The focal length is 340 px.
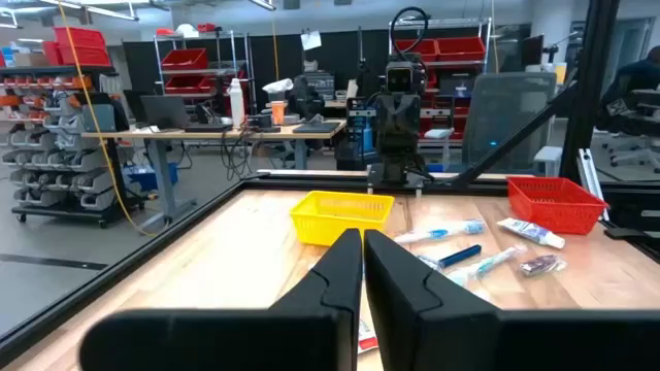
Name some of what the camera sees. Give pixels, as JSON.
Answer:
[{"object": "yellow tray", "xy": [339, 214]}]

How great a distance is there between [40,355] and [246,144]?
1972mm

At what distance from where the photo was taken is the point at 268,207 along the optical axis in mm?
695

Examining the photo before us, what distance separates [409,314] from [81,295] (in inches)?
18.50

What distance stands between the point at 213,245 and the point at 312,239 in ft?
0.532

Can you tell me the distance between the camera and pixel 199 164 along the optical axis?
4366 millimetres

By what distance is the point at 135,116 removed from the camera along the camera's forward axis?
2.546m

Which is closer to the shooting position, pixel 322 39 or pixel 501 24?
pixel 501 24

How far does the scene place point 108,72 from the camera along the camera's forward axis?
2.542m

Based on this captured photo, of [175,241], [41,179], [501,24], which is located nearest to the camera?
[175,241]

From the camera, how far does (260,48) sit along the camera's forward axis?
4456mm

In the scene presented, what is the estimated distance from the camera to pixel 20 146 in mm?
2550

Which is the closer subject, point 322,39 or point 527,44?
point 527,44

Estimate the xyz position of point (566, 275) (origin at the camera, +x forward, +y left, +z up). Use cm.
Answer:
(43.0, -30.4, -11.4)

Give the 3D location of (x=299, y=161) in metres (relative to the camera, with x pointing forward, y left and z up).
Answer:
(2.513, 0.249, 0.204)

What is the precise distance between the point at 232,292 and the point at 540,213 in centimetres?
48.7

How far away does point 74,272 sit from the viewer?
6.600 feet

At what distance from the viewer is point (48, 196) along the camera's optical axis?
2684 millimetres
